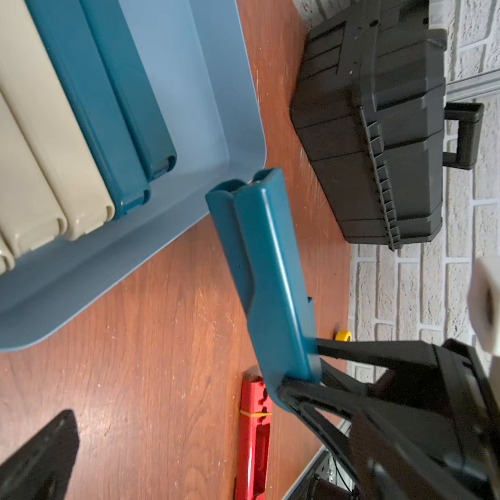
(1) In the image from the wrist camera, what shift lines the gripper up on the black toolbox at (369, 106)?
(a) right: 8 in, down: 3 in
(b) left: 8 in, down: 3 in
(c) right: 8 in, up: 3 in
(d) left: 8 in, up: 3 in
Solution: c
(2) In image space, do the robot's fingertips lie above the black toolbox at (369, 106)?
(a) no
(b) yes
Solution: a
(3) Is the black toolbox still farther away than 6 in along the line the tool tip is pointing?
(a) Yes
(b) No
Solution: a
